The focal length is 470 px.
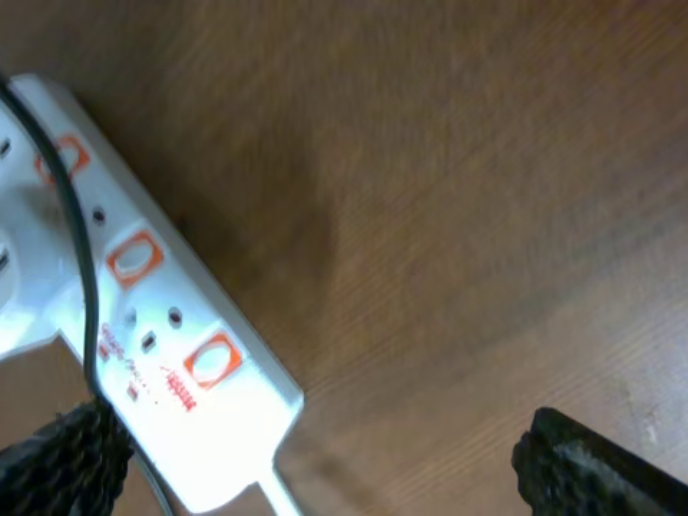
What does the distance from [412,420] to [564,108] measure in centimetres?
13.8

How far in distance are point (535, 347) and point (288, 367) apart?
103 millimetres

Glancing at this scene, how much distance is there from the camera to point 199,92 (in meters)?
0.207

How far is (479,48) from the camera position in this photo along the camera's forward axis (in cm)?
17.9

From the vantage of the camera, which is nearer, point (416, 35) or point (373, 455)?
point (416, 35)

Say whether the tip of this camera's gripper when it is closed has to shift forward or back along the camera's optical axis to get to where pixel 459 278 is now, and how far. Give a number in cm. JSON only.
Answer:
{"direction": "forward", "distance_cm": 9.4}

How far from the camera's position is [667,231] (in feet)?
0.561

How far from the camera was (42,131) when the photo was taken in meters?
0.195

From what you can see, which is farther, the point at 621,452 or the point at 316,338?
the point at 316,338

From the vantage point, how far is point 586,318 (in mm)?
180

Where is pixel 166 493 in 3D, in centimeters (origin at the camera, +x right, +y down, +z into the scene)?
(-8.9, 11.9, 23.0)

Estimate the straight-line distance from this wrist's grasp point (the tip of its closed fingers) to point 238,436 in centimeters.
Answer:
10.9

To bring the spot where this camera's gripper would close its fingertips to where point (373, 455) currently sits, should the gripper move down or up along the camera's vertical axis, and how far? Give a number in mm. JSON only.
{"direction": "down", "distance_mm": 52}

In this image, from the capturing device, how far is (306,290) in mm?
203

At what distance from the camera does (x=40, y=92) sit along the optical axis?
7.94 inches

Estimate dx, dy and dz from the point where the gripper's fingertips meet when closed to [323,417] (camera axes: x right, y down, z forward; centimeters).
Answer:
(-0.6, 3.7, 11.2)

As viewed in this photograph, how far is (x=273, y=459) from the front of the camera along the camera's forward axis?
8.40 inches

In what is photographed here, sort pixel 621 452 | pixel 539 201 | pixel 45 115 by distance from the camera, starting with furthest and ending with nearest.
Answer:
pixel 45 115
pixel 539 201
pixel 621 452

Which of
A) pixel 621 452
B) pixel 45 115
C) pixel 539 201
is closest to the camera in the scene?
pixel 621 452

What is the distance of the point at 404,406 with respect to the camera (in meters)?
0.199

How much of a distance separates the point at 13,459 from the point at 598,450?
0.088 m

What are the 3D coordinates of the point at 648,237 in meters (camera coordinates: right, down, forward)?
(0.111, -0.008, 0.173)

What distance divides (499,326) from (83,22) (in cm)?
23.7

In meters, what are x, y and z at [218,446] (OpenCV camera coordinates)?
(-0.052, 0.078, 0.191)

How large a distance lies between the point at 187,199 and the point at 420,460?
6.11 inches

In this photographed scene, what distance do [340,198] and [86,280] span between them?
4.23 inches
